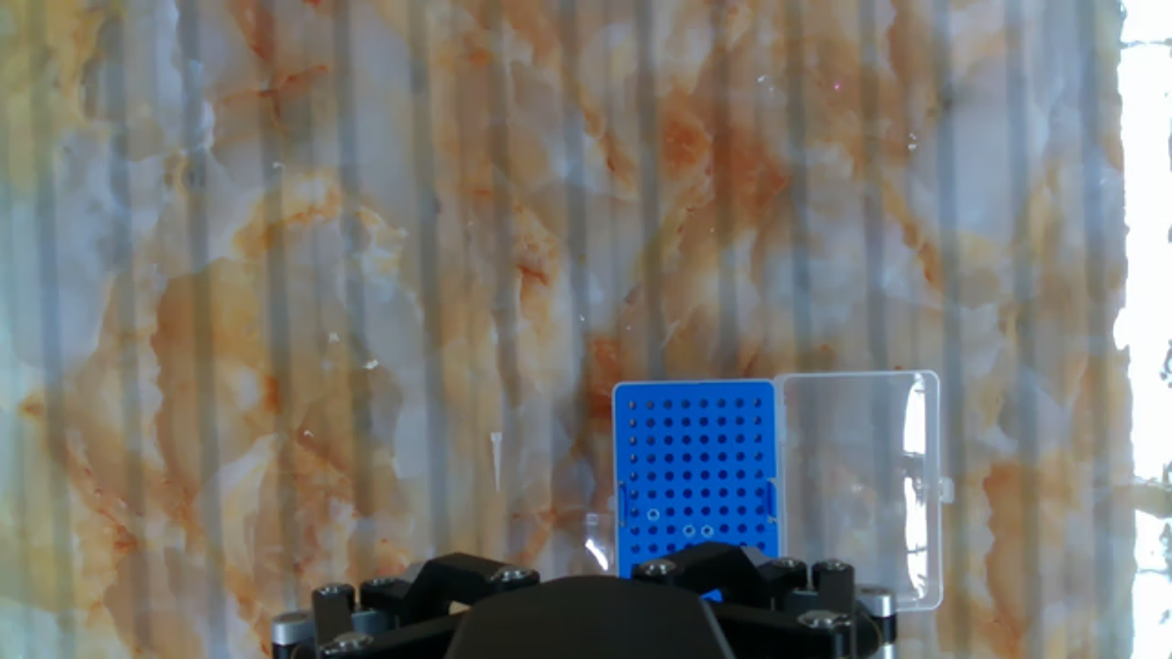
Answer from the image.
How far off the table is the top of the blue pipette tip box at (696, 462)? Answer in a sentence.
The top of the blue pipette tip box at (696, 462) is 3.4 cm above the table.
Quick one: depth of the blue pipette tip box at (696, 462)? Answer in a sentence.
From where the picture was taken, the blue pipette tip box at (696, 462) is about 41.5 cm away.
